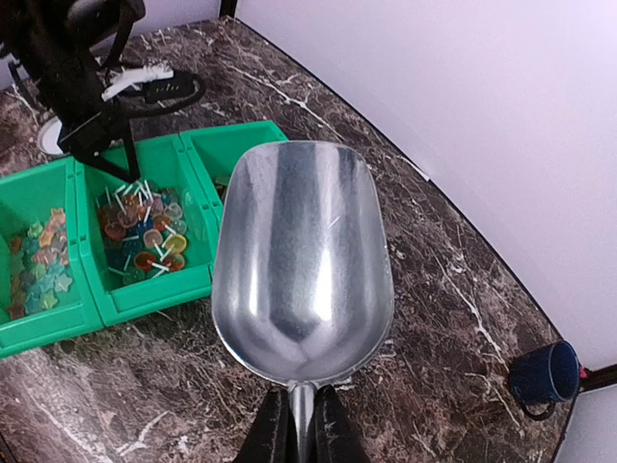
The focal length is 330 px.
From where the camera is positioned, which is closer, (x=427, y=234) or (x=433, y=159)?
(x=427, y=234)

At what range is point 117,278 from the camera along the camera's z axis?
297 mm

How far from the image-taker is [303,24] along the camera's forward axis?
1.947ft

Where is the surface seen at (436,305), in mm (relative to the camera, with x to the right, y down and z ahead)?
(190, 102, 426)

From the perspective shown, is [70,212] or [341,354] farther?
[70,212]

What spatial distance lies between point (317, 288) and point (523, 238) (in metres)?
0.53

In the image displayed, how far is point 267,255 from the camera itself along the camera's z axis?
122 millimetres

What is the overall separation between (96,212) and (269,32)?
0.58 m

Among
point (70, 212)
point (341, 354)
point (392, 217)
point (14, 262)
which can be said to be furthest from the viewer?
point (392, 217)

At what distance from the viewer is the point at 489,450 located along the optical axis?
333mm

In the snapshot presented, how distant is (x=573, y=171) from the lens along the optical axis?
372mm

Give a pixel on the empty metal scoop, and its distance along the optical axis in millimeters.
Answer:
(304, 260), 124 millimeters

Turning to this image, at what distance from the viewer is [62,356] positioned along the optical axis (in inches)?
10.40

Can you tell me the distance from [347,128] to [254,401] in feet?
1.49

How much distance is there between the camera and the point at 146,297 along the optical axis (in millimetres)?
260

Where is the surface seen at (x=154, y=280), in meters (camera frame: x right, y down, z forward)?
(-0.126, 0.042, 0.267)

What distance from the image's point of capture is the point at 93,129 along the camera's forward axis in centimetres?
25.1

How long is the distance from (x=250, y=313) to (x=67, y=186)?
0.27 m
